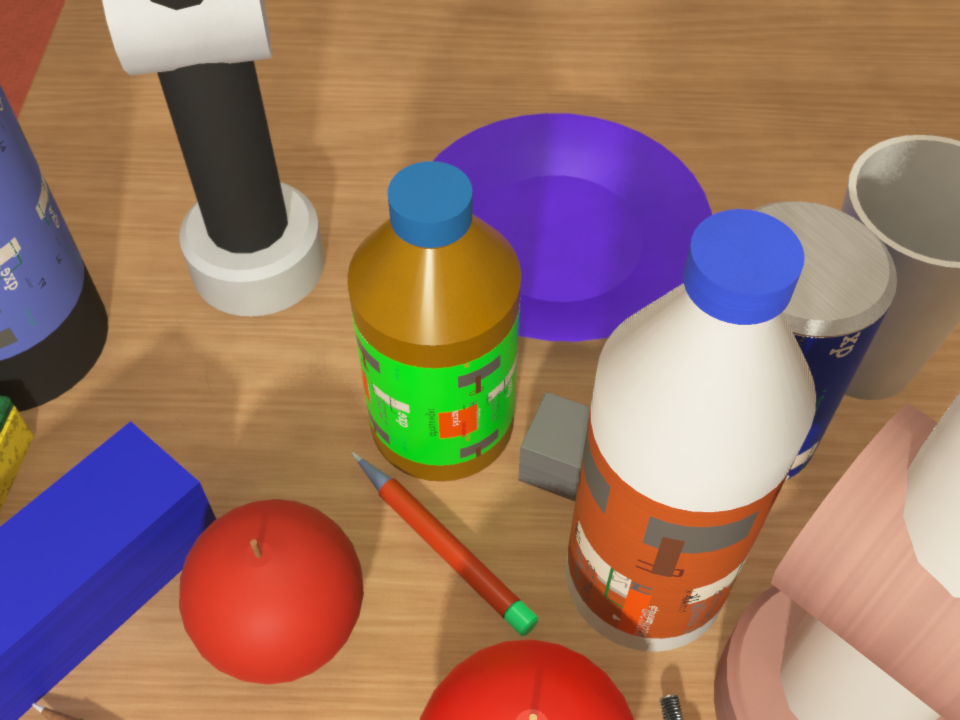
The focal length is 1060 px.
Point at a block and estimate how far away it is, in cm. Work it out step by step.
Pixel: (555, 446)
Edges: (545, 490), (560, 397)
Apparent span = √((560 - 545)² + (490 - 397)²) = 94 px
True span ≈ 4.2 cm
Depth = focal length · true span / apparent span = 1060 · 4.2 / 94 = 47.4 cm
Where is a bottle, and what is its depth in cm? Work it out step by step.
Pixel: (436, 327)
Edges: (353, 321), (518, 321)
Apparent span = 518 - 353 = 165 px
True span ≈ 6.4 cm
Depth = focal length · true span / apparent span = 1060 · 6.4 / 165 = 41.1 cm
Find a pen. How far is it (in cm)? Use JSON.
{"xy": [451, 550], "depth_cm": 45.0}
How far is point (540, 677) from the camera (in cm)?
35.7
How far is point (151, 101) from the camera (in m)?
0.62
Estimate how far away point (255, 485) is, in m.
0.48
